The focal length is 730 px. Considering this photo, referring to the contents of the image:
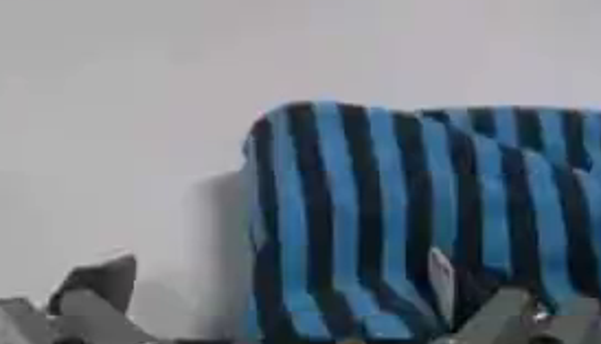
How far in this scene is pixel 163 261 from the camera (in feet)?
0.783

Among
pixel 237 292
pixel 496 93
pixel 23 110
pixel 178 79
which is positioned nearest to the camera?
pixel 237 292

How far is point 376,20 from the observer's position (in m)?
0.450

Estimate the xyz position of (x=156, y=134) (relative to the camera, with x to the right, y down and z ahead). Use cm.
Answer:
(-6.0, -1.6, 30.0)

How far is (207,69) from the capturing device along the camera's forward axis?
356 millimetres

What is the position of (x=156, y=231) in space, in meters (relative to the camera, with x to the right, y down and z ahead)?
(-0.050, 0.020, 0.250)

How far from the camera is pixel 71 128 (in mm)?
293

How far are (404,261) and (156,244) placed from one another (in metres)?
0.082

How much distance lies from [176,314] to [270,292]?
1.14 inches

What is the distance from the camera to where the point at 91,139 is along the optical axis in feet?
0.951

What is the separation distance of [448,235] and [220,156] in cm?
9.7

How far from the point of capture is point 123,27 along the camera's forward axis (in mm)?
382

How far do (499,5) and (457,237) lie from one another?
30.5 centimetres

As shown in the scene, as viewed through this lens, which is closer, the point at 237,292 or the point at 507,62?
the point at 237,292

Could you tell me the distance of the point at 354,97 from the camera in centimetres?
35.6

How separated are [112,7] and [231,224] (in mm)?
199

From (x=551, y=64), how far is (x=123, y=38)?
24.8 centimetres

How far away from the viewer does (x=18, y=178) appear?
0.853 feet

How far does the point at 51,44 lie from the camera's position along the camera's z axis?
1.153 ft

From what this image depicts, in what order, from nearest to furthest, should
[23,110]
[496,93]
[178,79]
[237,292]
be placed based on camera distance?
[237,292]
[23,110]
[178,79]
[496,93]

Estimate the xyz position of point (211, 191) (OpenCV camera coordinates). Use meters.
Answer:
(-0.034, 0.007, 0.274)

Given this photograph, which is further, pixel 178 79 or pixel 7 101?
pixel 178 79

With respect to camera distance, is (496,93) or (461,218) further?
(496,93)
